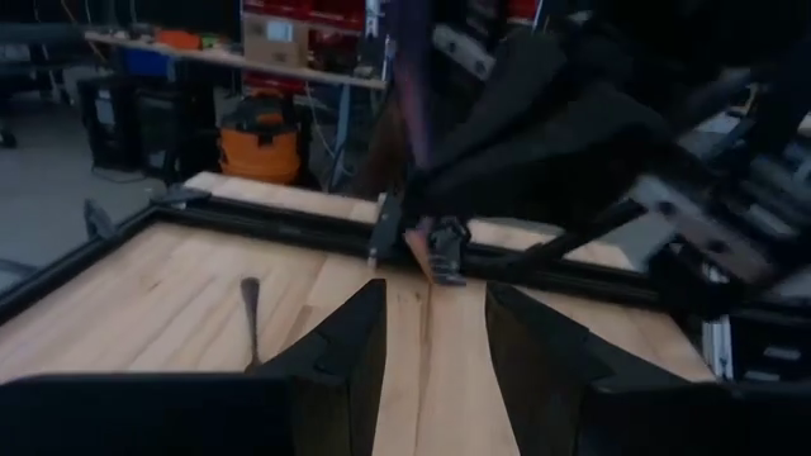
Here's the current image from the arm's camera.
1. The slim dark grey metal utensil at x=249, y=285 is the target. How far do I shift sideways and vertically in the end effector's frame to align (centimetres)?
left 19.6 centimetres, then down 16.6 centimetres
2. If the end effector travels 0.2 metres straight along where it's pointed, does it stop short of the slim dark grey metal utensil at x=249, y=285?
yep
